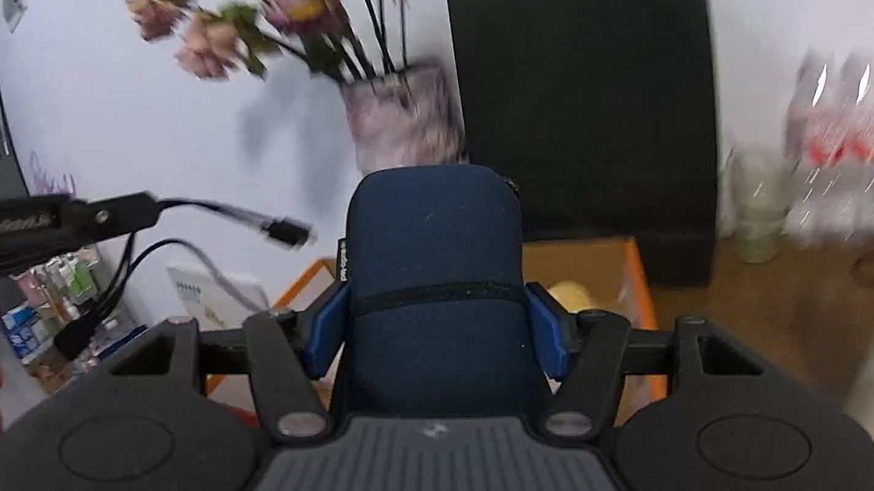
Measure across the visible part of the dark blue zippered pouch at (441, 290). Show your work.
Physical span ≈ 4.6 cm
Edges: (350, 292), (524, 289)
Span in the image = √((524 − 350)² + (292 − 289)²) = 174 px
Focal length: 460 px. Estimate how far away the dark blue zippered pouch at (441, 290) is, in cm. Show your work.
Distance = focal length × physical span / span in the image = 460 × 4.6 / 174 = 12.2 cm
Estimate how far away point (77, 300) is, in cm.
116.1
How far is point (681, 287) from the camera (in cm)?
40.5
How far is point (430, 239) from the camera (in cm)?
12.1
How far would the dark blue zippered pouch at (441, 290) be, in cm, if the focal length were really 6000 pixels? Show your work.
Distance = focal length × physical span / span in the image = 6000 × 4.6 / 174 = 158.6 cm
